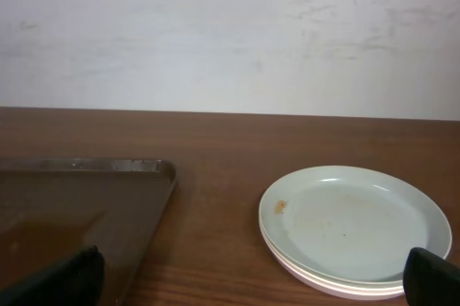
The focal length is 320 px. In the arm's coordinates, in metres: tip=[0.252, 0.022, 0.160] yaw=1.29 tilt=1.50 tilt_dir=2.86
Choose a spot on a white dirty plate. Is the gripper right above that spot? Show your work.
White dirty plate: pixel (346, 217)
Where the gripper would land: below the picture
Offset right in the picture: about 0.100 m
Offset up in the picture: about 0.207 m
Picture right, in the arm's axes = (cos(yaw), sin(yaw)) = (cos(1.29), sin(1.29)) = (0.277, 0.961)
Picture up, in the arm's axes = (-sin(yaw), cos(yaw)) = (-0.961, 0.277)
Move = offset right * picture right + offset up * picture up = 0.100 * (0.277, 0.961) + 0.207 * (-0.961, 0.277) = (-0.171, 0.153) m
New position = tip + move = (0.252, 0.022) + (-0.171, 0.153) = (0.081, 0.175) m
Distance to move = sqrt((-0.171)^2 + 0.153^2) = 0.229 m
Lined up (within 0.02 m)? 0.229 >= 0.02, so no
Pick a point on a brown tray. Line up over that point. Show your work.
Brown tray: pixel (34, 207)
Where the gripper would land: below the picture
Offset right in the picture: about -0.278 m
Offset up in the picture: about 0.235 m
Picture right, in the arm's axes = (cos(yaw), sin(yaw)) = (cos(1.29), sin(1.29)) = (0.277, 0.961)
Picture up, in the arm's axes = (-sin(yaw), cos(yaw)) = (-0.961, 0.277)
Move = offset right * picture right + offset up * picture up = -0.278 * (0.277, 0.961) + 0.235 * (-0.961, 0.277) = (-0.303, -0.202) m
New position = tip + move = (0.252, 0.022) + (-0.303, -0.202) = (-0.051, -0.180) m
Distance to move = sqrt((-0.303)^2 + (-0.202)^2) = 0.364 m
Lined up before moving (within 0.02 m)? 0.364 >= 0.02, so no
